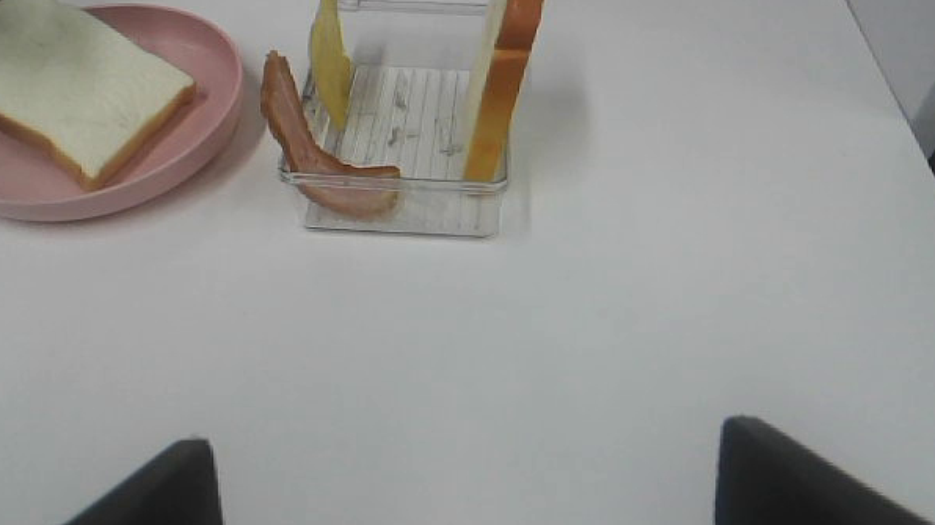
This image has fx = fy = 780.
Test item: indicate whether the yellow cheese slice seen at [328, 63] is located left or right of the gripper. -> For the yellow cheese slice seen at [328, 63], it's left.
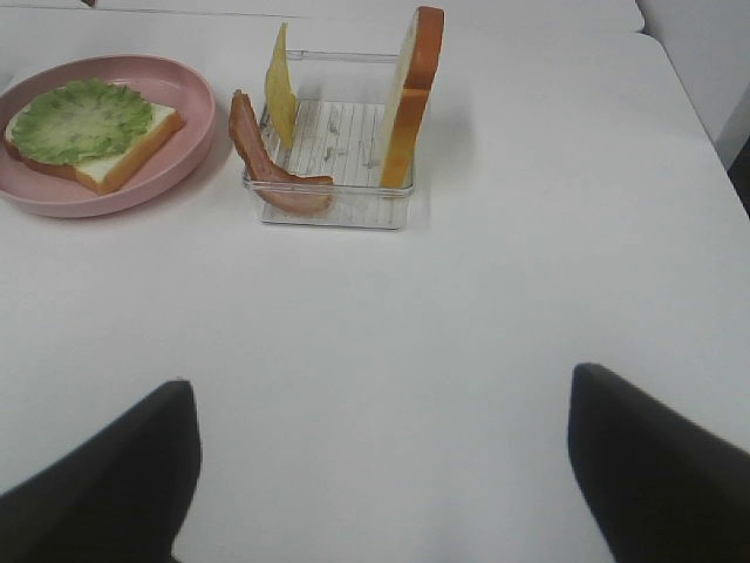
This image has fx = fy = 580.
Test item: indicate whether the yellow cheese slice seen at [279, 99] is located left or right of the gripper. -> For the yellow cheese slice seen at [279, 99], it's left.
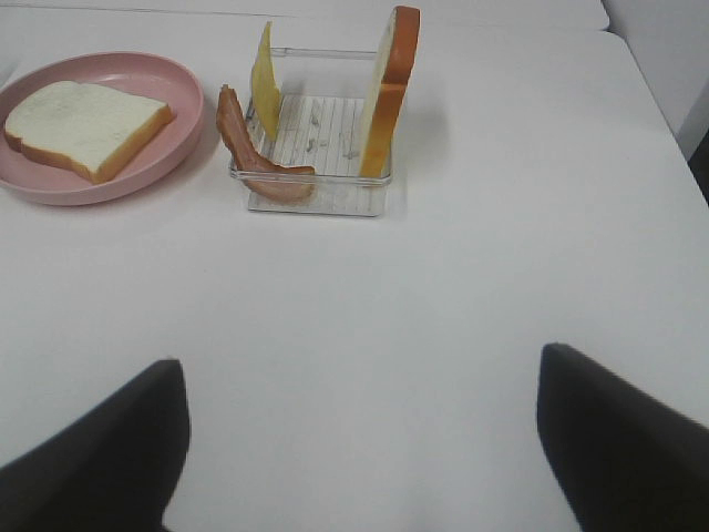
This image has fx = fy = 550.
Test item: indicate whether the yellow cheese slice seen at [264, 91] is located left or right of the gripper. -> For the yellow cheese slice seen at [264, 91], it's left.
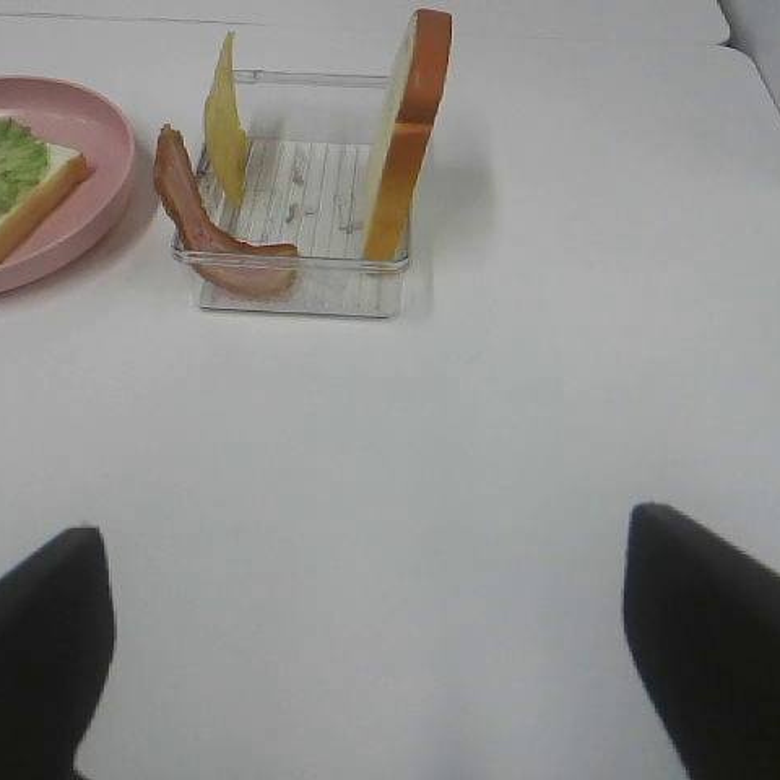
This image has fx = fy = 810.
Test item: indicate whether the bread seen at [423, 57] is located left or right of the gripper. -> For the bread seen at [423, 57], it's right.
